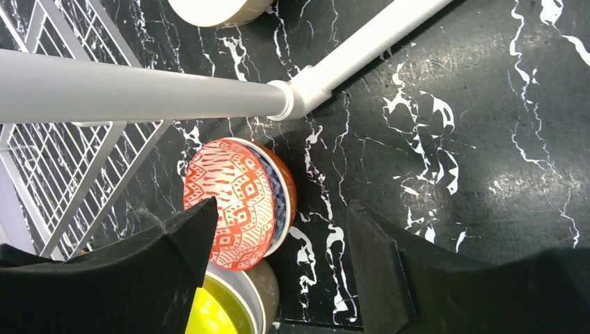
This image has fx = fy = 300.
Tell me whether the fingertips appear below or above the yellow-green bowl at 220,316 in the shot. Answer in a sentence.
In the shot, the fingertips are above the yellow-green bowl at 220,316.
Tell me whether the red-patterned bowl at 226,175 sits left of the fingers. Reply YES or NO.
YES
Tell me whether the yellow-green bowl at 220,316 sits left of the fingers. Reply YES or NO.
YES
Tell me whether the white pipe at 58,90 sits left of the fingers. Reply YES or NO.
YES
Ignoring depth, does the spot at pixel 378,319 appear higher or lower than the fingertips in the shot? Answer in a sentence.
In the shot, the spot at pixel 378,319 appears lower than the fingertips.
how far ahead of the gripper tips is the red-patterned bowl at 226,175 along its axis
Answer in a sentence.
Ignoring sideways offset, the red-patterned bowl at 226,175 is ahead of the fingertips along the approach axis by 116mm.
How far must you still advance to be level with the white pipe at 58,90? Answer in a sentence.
For the fingertips to be even with the white pipe at 58,90, the arm must advance 13mm.
